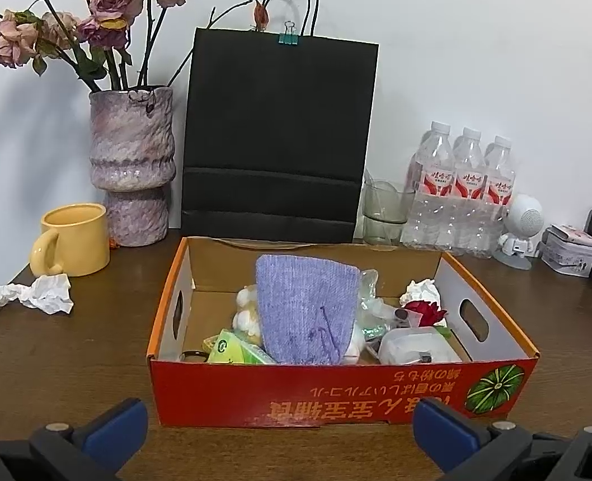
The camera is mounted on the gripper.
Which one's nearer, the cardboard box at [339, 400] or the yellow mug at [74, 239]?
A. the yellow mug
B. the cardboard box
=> B
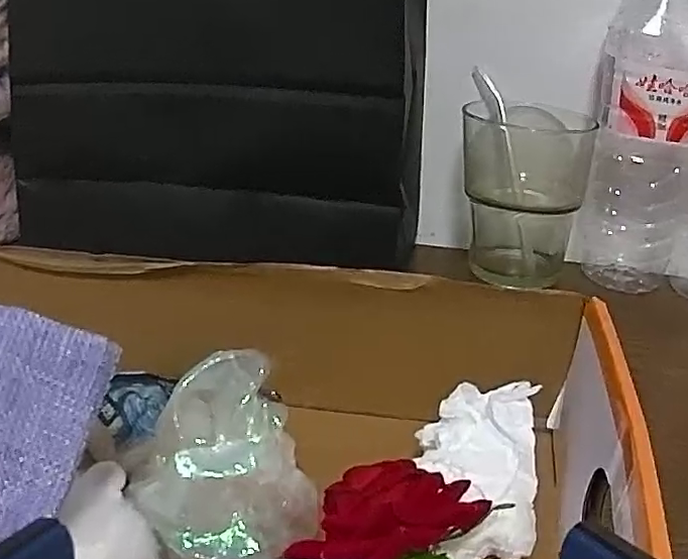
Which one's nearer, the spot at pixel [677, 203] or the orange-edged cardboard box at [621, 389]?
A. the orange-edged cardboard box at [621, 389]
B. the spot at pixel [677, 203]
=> A
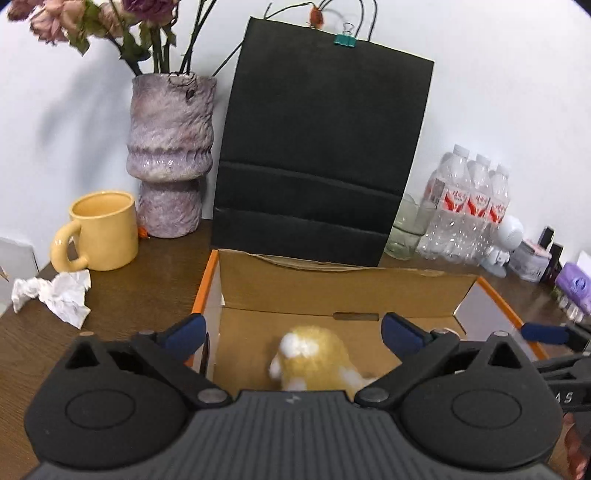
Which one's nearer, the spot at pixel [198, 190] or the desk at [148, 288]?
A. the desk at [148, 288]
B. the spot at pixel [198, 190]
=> A
